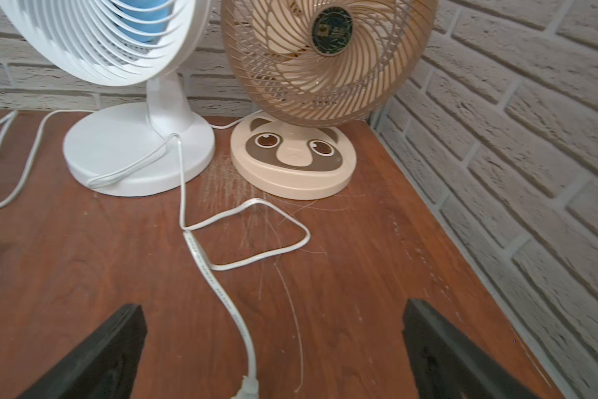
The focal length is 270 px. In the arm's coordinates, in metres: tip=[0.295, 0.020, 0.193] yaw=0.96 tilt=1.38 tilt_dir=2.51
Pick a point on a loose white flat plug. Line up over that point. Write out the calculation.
Loose white flat plug: at (245, 393)
Where the gripper would land: below the picture
Offset right in the picture ~ -0.013 m
Offset up in the picture ~ 0.024 m
Picture right, in the arm's axes = (cos(yaw), sin(yaw)) = (cos(0.96), sin(0.96)) = (0.574, 0.819)
Picture up, in the arm's axes = (-sin(yaw), cos(yaw)) = (-0.819, 0.574)
Move = offset right * picture right + offset up * picture up = -0.013 * (0.574, 0.819) + 0.024 * (-0.819, 0.574) = (-0.027, 0.003) m
New position = tip + move = (0.295, 0.020) + (-0.027, 0.003) = (0.268, 0.023) m
Distance to move = sqrt((-0.027)**2 + 0.003**2) = 0.027 m
Lined up already (within 0.02 m)? 0.027 >= 0.02, so no
